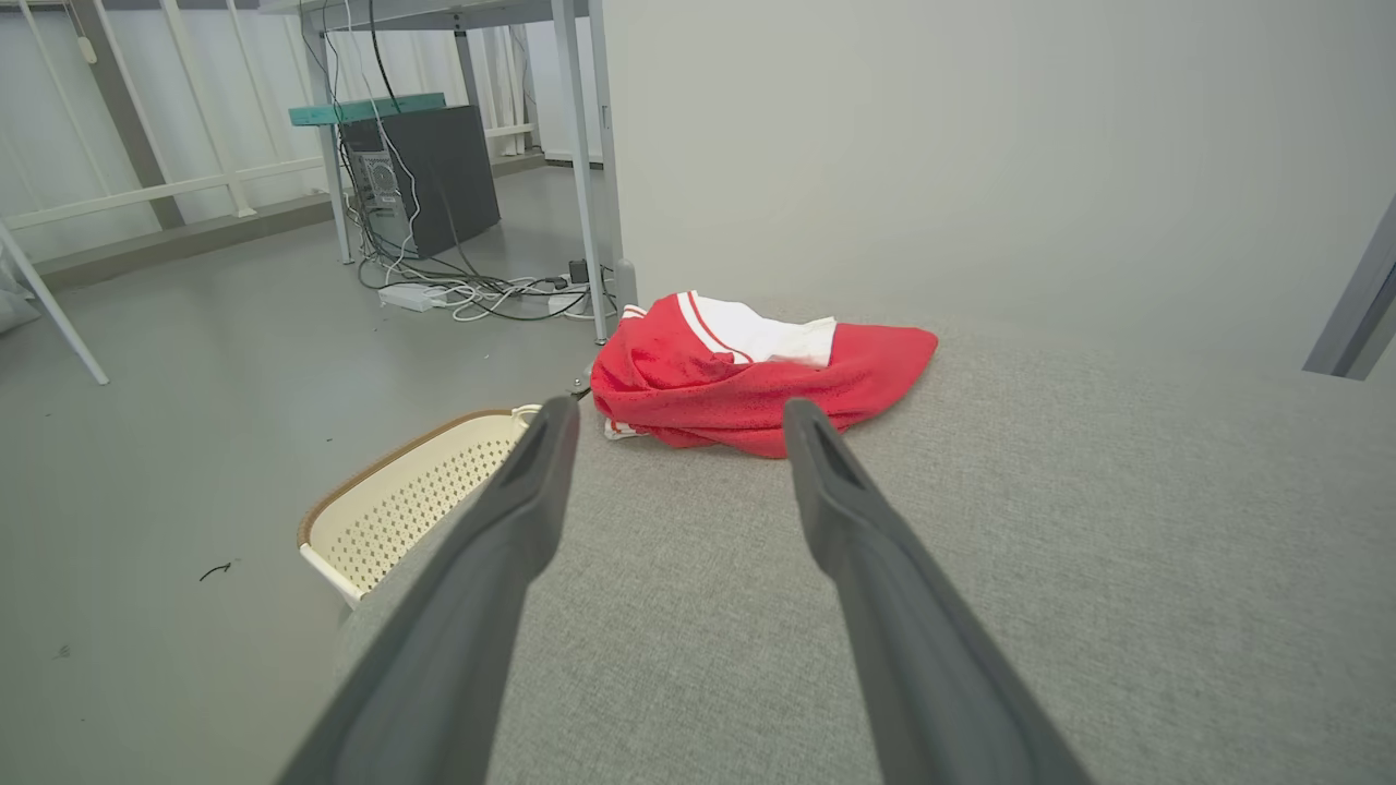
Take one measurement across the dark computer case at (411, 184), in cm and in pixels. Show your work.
Real span ≈ 47.2 cm
Edges: (357, 195), (490, 169)
Span in pixels = √((490 − 357)² + (195 − 169)²) = 136 px
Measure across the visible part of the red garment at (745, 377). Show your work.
Real span ≈ 18.2 cm
Edges: (598, 357), (897, 399)
Span in pixels = √((897 − 598)² + (399 − 357)²) = 302 px
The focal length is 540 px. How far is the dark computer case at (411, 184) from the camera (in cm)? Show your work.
Depth = focal length × real span / span in pixels = 540 × 47.2 / 136 = 187.4 cm
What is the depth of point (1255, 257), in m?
0.563
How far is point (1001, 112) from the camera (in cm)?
62.7
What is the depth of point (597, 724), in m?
0.190
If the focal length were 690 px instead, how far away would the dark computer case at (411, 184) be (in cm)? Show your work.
Depth = focal length × real span / span in pixels = 690 × 47.2 / 136 = 239.5 cm
